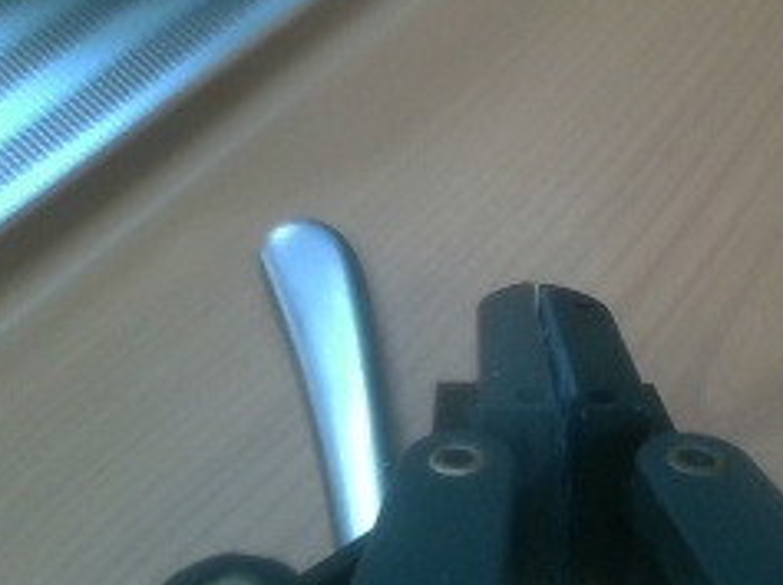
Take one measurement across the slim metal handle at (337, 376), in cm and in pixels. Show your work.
Real size ≈ 1.4 cm
Opposite edges: (303, 386), (374, 367)
Size in the image = sqrt((374 - 303)^2 + (386 - 367)^2) = 73 px
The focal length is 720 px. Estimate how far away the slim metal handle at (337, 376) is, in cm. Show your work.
Distance = focal length * real size / size in the image = 720 * 1.4 / 73 = 13.8 cm
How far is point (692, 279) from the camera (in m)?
0.15
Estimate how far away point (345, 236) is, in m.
0.15
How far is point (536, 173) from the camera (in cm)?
15.6
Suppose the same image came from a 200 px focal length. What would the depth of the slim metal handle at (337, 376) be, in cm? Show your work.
Distance = focal length * real size / size in the image = 200 * 1.4 / 73 = 3.8 cm
